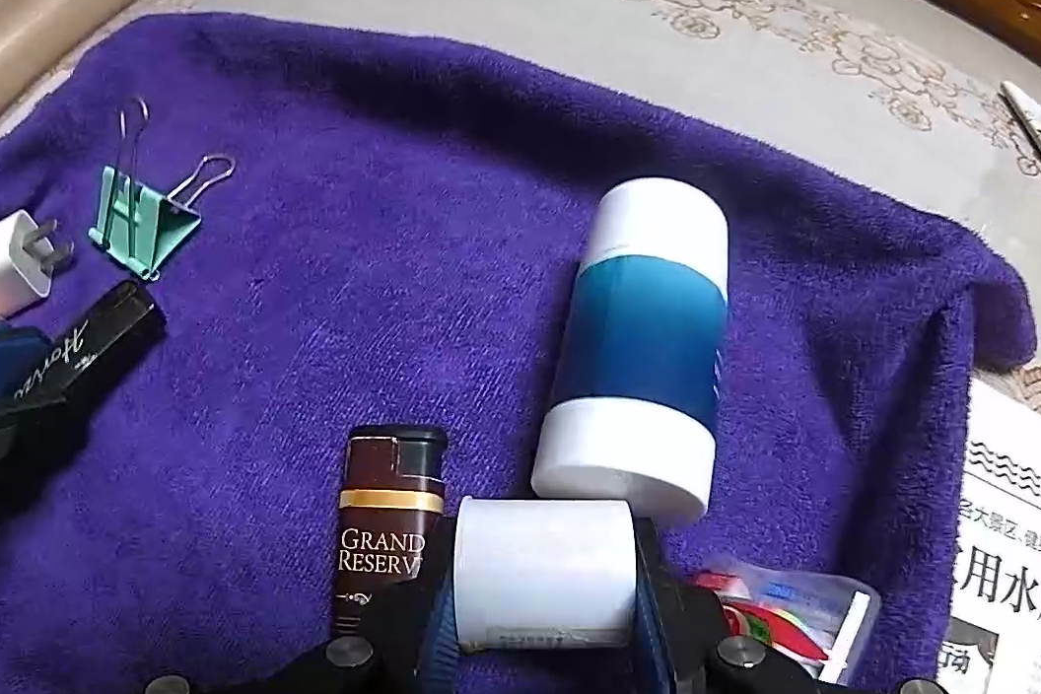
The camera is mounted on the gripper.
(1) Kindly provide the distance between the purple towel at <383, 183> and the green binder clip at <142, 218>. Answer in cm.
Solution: Somewhere around 7.9 centimeters.
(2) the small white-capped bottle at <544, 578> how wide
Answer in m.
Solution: It's about 0.031 meters across.
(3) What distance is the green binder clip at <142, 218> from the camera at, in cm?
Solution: Maybe 15.2 centimeters.
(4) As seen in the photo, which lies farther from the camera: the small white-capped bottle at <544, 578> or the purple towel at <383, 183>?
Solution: It would be the purple towel.
